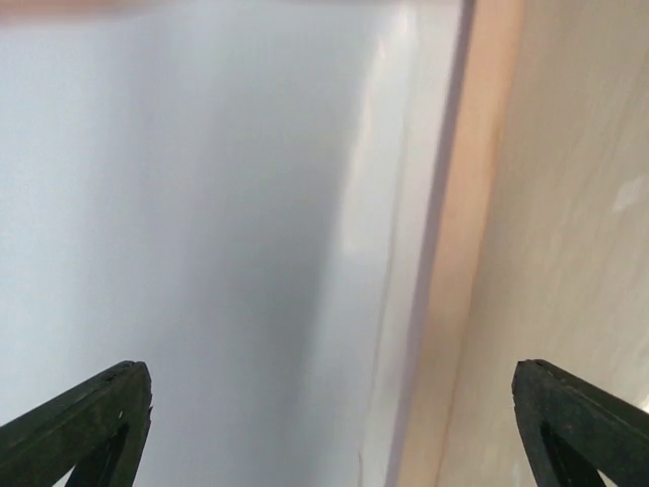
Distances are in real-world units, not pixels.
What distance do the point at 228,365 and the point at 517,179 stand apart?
15.8 centimetres

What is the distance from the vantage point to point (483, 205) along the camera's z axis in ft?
0.486

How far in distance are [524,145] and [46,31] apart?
0.881 feet

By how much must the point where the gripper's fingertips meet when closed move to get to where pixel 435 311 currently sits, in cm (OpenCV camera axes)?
(4.3, -0.7, 6.4)

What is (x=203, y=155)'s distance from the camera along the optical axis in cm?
19.6

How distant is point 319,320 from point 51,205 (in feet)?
0.624

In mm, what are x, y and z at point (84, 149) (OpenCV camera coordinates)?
(-140, -55, 228)

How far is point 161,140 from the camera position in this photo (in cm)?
20.5

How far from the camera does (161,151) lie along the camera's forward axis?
0.206m

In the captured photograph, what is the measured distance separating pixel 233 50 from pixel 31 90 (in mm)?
150

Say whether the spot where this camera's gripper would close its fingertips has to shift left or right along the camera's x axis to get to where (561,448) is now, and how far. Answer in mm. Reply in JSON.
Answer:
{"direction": "right", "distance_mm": 47}

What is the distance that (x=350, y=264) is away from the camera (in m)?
0.171

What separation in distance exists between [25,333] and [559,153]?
0.327m

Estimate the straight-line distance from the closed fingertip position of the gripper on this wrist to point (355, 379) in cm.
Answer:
8.5

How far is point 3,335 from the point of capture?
27.7 cm

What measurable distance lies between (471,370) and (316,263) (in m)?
0.077

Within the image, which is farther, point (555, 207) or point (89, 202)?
point (89, 202)

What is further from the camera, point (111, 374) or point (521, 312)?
point (521, 312)

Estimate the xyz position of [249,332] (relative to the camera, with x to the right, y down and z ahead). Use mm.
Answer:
(-37, 43, 195)

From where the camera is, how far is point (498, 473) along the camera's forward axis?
155mm

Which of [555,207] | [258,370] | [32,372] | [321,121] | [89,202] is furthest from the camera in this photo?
[32,372]

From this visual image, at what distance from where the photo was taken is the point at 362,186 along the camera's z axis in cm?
16.6

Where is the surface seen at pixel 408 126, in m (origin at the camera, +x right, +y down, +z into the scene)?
(0.032, -0.047, 0.156)

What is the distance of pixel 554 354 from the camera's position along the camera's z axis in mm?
144

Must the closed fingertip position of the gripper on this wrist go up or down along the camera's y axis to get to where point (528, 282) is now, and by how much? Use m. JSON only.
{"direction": "up", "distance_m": 0.020}

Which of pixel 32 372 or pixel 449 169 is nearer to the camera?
pixel 449 169

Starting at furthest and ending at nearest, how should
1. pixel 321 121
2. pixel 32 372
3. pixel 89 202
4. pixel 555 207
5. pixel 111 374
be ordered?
pixel 32 372 → pixel 89 202 → pixel 321 121 → pixel 555 207 → pixel 111 374
